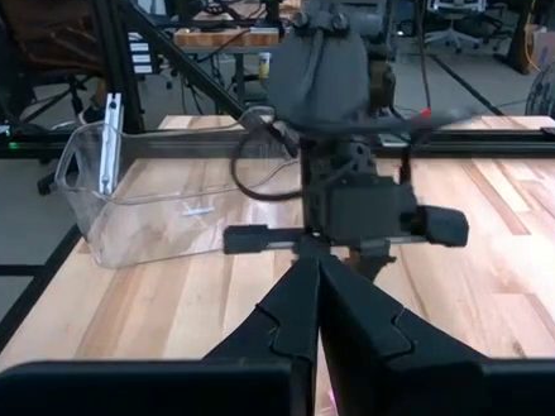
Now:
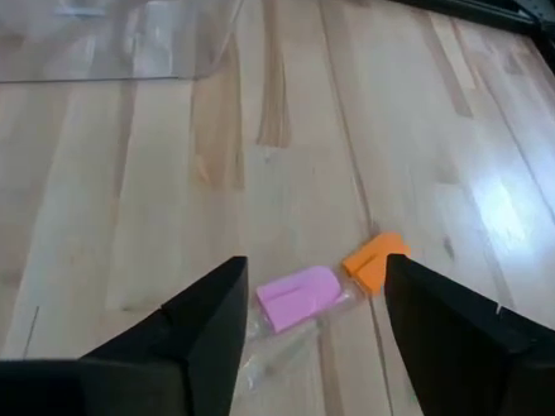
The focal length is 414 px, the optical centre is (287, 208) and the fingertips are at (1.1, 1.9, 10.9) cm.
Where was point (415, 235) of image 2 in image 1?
[480, 341]
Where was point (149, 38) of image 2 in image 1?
[244, 223]
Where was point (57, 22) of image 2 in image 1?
[184, 220]
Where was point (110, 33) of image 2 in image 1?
[218, 222]
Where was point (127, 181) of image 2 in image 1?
[226, 318]
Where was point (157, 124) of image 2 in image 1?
[249, 278]
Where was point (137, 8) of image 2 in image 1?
[236, 202]
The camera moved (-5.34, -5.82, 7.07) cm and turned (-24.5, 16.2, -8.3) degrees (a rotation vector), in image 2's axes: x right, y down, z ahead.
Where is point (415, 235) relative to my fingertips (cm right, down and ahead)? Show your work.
Match in image 1: (480, 341)
Lens distortion: small
Without the rotation = (480, 341) rotated by (24.5, -16.2, 8.3) degrees = (338, 171)
Shift in x = 338 - 415 = -77 px
Pixels from centre = 338 - 287 = 51 px
Depth = (focal length · move right - pixels from centre · move ahead) / shift = (414 · (-5.34) - 51 · 7.07) / (-77) = (-2210.76 - 360.57) / (-77) = -2571.33 / (-77) = 33.4 cm
Right of the camera = (x - centre x) · depth / focal length = (415 - 287) · 33.4 / 414 = 10.3 cm
Down from the camera = (y - centre y) · depth / focal length = (235 - 208) · 33.4 / 414 = 2.2 cm
Offset = (right, down, depth) - fingertips = (10.3, 2.2, 33.4) - (1.1, 1.9, 10.9) = (9.2, 0.3, 22.5) cm
Between the fingers? no
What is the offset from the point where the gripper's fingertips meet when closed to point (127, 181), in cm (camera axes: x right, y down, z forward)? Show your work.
Match in image 1: (226, 318)
Lens distortion: small
Without the rotation = (226, 318) rotated by (24.5, -16.2, 8.3) degrees = (95, 119)
Shift in y = 119 - 181 = -62 px
Pixels from centre = 119 - 208 = -89 px
Depth = (focal length · move down - pixels from centre · move ahead) / shift = (414 · (-5.82) - (-89) · 7.07) / (-62) = (-2409.48 - (-629.23)) / (-62) = -1780.25 / (-62) = 28.7 cm
Right of the camera = (x - centre x) · depth / focal length = (127 - 287) · 28.7 / 414 = -11.1 cm
Down from the camera = (y - centre y) · depth / focal length = (181 - 208) · 28.7 / 414 = -1.9 cm
Offset = (right, down, depth) - fingertips = (-11.1, -1.9, 28.7) - (1.1, 1.9, 10.9) = (-12.2, -3.8, 17.8) cm
Between the fingers? no
